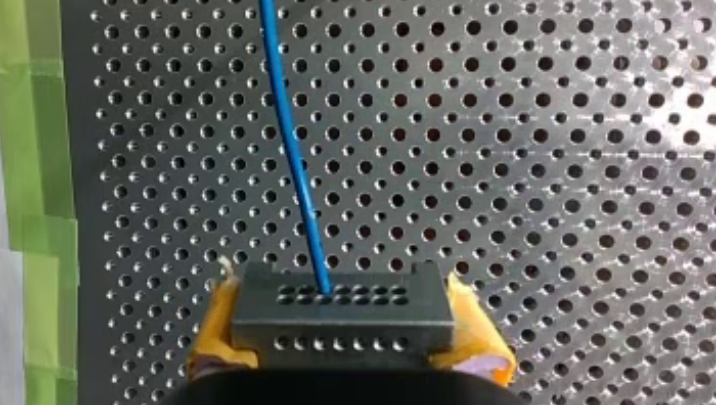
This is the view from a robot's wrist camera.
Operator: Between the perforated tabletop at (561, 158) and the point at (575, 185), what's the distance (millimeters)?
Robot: 18 mm
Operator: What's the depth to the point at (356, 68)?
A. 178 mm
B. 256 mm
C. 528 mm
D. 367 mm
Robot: D. 367 mm
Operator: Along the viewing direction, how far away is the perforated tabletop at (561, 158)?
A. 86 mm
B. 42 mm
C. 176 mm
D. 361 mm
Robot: D. 361 mm
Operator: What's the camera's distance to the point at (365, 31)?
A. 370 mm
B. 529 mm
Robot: A. 370 mm
